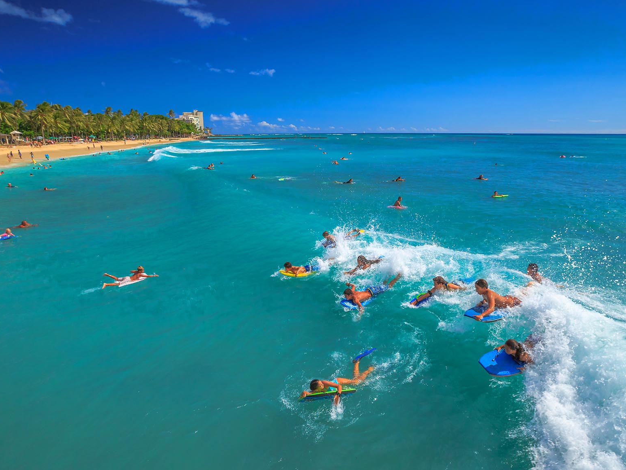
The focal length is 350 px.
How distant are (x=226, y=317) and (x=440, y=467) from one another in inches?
284

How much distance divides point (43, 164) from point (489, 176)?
67185 millimetres

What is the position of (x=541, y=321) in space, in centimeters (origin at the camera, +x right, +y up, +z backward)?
(631, -239, -961)

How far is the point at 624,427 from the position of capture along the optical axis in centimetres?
644

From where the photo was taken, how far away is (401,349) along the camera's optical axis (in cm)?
946

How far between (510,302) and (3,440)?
12805 mm

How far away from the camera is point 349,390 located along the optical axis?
25.4 feet

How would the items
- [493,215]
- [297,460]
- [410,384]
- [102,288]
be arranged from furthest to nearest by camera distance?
[493,215] → [102,288] → [410,384] → [297,460]

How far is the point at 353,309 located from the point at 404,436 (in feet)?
16.1

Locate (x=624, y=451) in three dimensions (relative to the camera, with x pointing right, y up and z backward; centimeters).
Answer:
(542, -377, -606)

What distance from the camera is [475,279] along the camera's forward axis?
12.8 metres

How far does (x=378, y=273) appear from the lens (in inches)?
555

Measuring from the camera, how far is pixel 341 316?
11144 mm

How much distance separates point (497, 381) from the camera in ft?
27.3

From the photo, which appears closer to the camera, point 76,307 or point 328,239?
point 76,307

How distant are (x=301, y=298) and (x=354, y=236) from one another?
702cm

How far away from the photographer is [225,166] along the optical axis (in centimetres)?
5912

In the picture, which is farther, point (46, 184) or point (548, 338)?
point (46, 184)

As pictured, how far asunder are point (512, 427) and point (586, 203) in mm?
26589

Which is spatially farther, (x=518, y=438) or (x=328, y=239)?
(x=328, y=239)

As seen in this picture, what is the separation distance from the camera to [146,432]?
7.01 metres

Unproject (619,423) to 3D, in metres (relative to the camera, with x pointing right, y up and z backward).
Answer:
(5.75, -3.53, -6.53)

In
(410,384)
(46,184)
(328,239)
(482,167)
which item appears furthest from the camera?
(482,167)
